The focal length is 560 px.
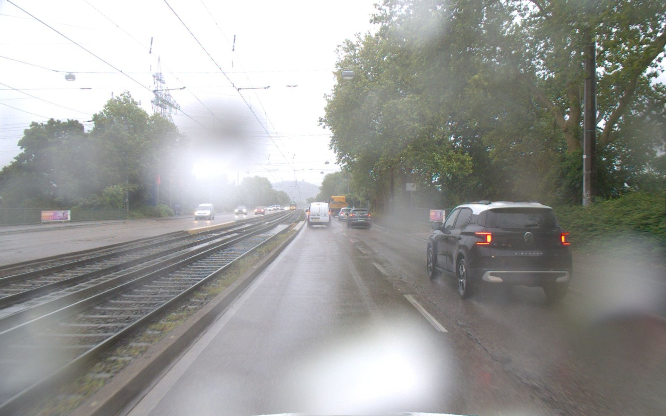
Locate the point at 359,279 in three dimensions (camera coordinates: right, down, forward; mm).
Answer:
(441, 1500, 11816)

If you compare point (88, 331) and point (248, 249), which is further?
point (248, 249)

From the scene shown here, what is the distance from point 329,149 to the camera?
60.7 m

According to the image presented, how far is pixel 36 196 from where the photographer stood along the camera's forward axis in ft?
207

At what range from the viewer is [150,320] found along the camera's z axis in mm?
8101

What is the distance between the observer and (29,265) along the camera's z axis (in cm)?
1530

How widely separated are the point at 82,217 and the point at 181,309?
4616 cm

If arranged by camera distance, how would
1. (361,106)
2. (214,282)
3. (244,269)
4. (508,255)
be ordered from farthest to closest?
(361,106)
(244,269)
(214,282)
(508,255)

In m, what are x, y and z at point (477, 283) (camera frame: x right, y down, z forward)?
(2.15, 1.16, 8.69)

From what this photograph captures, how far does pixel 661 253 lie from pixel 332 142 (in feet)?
154

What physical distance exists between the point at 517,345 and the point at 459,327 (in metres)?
1.66

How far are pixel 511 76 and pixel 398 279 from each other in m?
18.0

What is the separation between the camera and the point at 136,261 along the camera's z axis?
1687 cm

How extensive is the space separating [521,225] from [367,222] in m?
31.0

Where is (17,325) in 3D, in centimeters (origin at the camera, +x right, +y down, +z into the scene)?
(-484, 174, 844)

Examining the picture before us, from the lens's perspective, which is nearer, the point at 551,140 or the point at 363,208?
the point at 551,140

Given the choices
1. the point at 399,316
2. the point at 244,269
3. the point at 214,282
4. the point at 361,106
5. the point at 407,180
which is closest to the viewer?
the point at 399,316

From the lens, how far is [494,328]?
7.67 metres

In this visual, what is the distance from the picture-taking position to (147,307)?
9.97 meters

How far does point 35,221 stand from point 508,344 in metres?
42.7

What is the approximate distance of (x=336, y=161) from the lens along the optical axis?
6459 cm

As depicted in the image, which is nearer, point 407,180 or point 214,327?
point 214,327

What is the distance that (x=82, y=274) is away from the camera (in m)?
14.8
